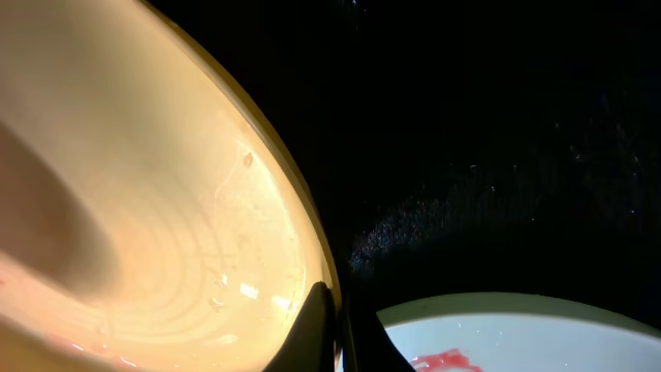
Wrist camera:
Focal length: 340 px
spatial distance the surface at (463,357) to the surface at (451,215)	2 inches
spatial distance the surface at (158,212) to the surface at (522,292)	5 inches
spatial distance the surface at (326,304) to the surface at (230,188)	2 inches
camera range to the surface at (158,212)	4 inches
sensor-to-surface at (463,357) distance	5 inches
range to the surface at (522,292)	5 inches
